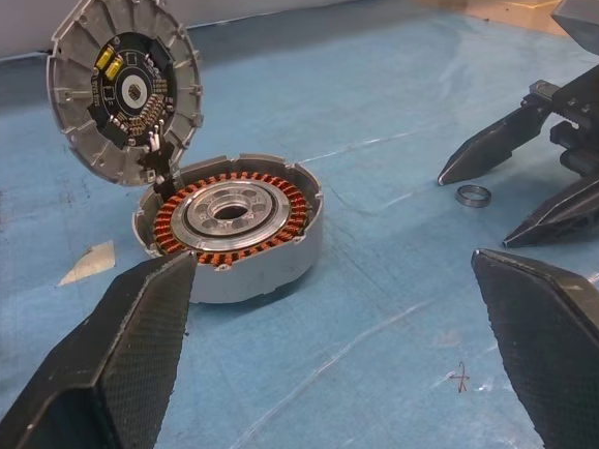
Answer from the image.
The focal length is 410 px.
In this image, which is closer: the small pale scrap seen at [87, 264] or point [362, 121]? small pale scrap seen at [87, 264]
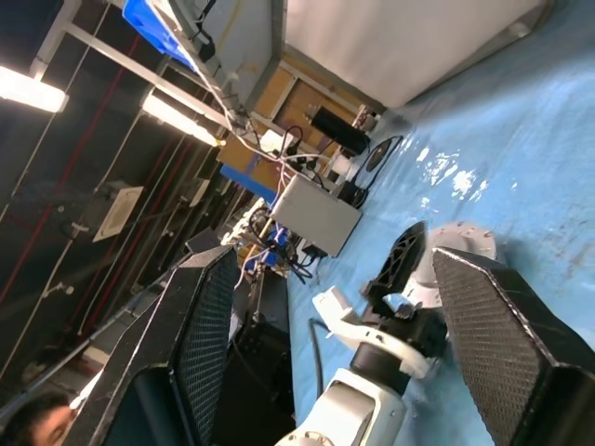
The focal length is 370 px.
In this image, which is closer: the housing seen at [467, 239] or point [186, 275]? point [186, 275]
